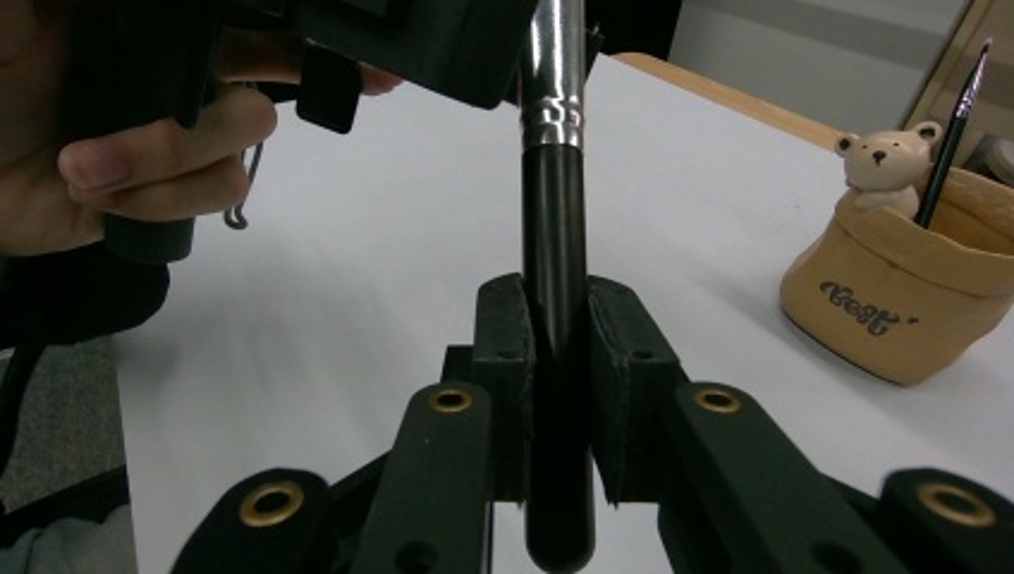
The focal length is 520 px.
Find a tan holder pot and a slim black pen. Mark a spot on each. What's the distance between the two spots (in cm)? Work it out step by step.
Tan holder pot: pixel (895, 290), depth ≈ 21.6 cm
Slim black pen: pixel (967, 101), depth ≈ 23.4 cm
Offset across the image ≈ 9.7 cm
Depth offset = 23.4 − 21.6 = 1.8 cm
Total distance = √(offset across the image² + depth offset²) = √(9.7² + 1.8²) = 9.9 cm
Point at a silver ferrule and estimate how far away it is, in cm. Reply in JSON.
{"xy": [551, 82], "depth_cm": 8.5}
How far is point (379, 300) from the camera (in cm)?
27.9
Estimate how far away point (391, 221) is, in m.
0.335
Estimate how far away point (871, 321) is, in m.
0.228
